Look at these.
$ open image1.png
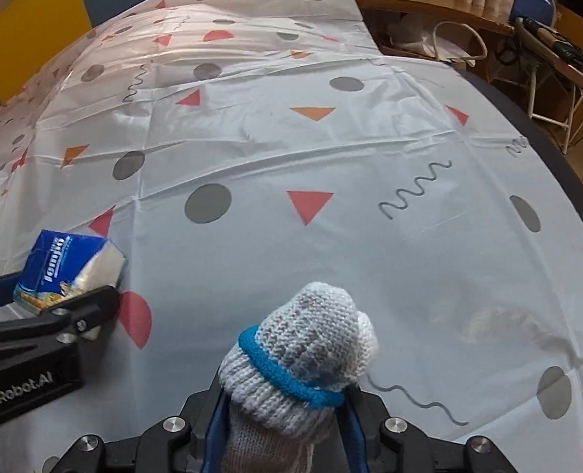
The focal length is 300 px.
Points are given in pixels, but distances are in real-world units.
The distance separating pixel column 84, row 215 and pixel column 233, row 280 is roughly 0.143 meters.
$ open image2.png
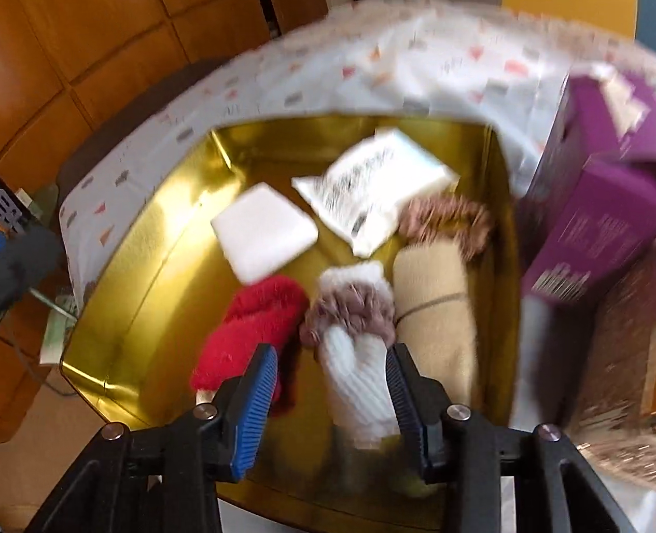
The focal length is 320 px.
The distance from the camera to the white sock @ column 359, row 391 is 0.141 meters.
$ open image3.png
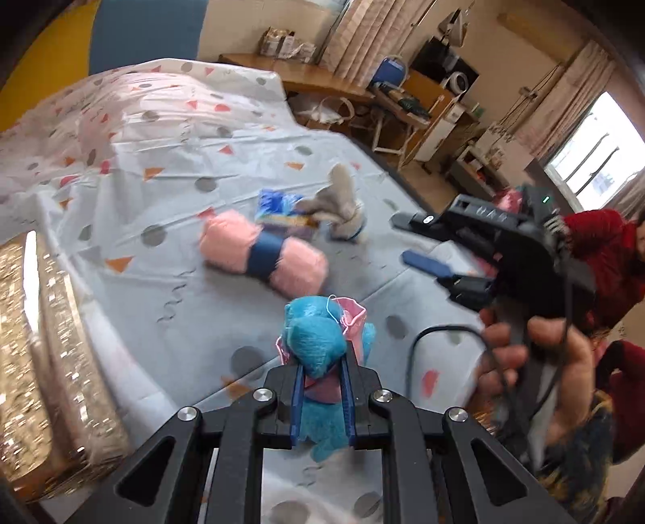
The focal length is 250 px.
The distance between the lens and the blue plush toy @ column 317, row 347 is 0.103 meters.
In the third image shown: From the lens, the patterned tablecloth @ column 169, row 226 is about 0.240 meters away.
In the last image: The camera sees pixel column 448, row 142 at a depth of 2.067 meters.
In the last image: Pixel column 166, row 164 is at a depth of 0.265 meters.
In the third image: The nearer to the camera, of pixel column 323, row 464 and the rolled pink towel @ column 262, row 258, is pixel column 323, row 464.
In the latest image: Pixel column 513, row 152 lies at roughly 1.605 meters from the camera.
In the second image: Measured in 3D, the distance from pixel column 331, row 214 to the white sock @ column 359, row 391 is 0.121 meters.
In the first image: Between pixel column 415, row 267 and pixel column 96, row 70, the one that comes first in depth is pixel column 415, row 267.
